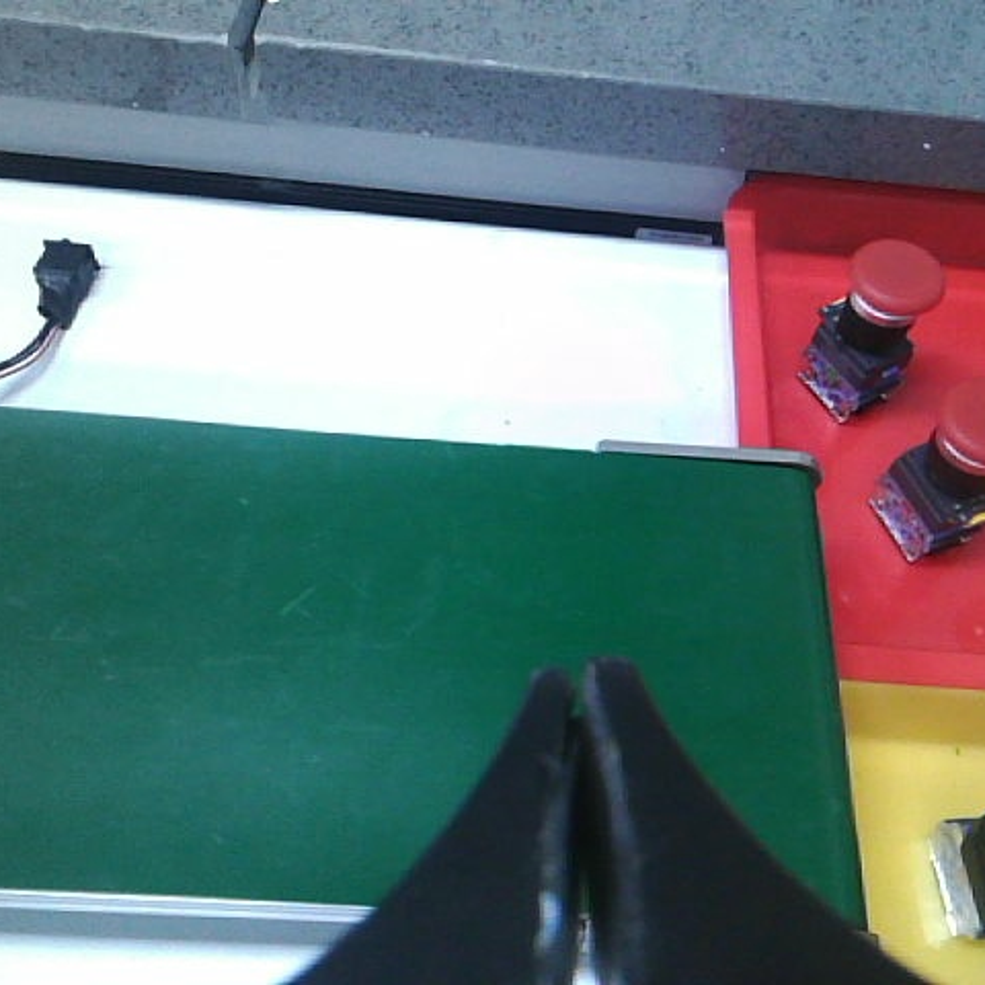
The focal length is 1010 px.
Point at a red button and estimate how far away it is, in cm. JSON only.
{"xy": [895, 276], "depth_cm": 39.4}
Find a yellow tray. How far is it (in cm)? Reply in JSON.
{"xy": [936, 754], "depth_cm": 37.1}
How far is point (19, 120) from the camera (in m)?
0.462
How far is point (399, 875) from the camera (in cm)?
27.1
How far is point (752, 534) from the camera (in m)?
0.336
